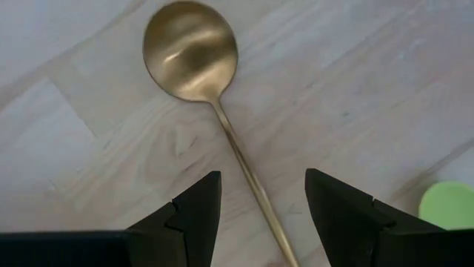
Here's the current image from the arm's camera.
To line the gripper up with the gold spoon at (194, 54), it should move 3 centimetres left and 5 centimetres up.
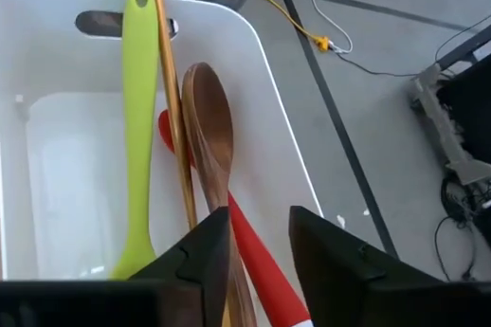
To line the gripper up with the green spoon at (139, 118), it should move 5 centimetres left and 3 centimetres up.
